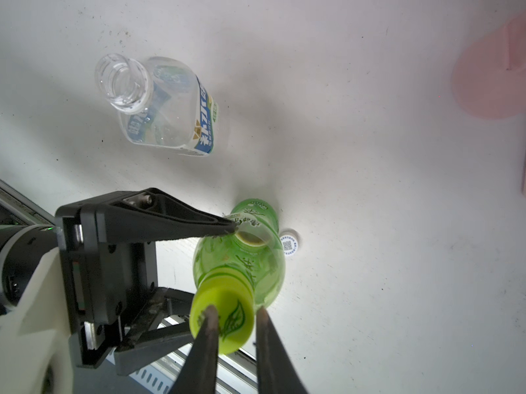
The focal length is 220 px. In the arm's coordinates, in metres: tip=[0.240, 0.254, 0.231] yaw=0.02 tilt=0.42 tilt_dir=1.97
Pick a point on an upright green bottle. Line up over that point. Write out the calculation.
Upright green bottle: at (268, 269)
Where the gripper would land: (235, 321)
Error right in the picture ≈ 0.013 m
Error up in the picture ≈ 0.003 m
Picture right, in the arm's axes = (cos(yaw), sin(yaw)) = (cos(0.02), sin(0.02)) = (1.000, 0.020)
Picture up, in the arm's axes = (-sin(yaw), cos(yaw)) = (-0.020, 1.000)
Move = error right × picture right + error up × picture up = 0.013 × (1.000, 0.020) + 0.003 × (-0.020, 1.000) = (0.013, 0.003) m
Goal = tip + move = (0.240, 0.254) + (0.013, 0.003) = (0.253, 0.257) m
Distance to move = √(0.013² + 0.003²) = 0.013 m
Lined up to begin with (within 0.02 m)? 0.013 < 0.02, so yes
